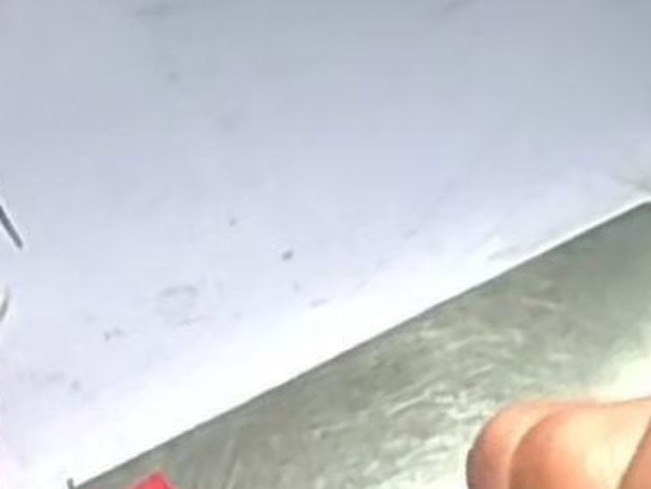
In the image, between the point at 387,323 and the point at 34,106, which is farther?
the point at 34,106

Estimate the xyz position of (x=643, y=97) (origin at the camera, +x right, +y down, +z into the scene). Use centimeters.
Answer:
(9.3, -4.3, 42.2)

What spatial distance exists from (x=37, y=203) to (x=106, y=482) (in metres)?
0.097

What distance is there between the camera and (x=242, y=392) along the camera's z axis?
1.142 feet

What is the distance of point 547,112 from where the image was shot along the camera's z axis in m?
0.419

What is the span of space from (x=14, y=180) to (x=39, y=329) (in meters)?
0.056

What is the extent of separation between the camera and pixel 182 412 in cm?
34.4

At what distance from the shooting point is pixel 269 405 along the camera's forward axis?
1.133ft

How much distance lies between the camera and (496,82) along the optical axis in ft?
1.401

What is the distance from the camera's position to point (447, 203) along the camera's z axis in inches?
15.51

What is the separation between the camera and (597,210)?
1.285ft

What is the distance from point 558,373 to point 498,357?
1.5 cm

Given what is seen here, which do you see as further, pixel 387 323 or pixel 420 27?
pixel 420 27

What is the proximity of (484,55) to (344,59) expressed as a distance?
4.3 cm

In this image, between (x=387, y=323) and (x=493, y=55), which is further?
(x=493, y=55)

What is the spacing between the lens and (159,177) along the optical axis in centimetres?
39.9

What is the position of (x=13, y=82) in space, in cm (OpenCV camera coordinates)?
(-9.8, -5.1, 42.7)

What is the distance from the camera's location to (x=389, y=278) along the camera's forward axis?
0.374 meters

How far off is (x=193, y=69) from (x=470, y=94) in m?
0.085

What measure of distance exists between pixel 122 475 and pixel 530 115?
0.168 m

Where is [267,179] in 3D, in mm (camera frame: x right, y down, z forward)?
(-17, -19, 399)
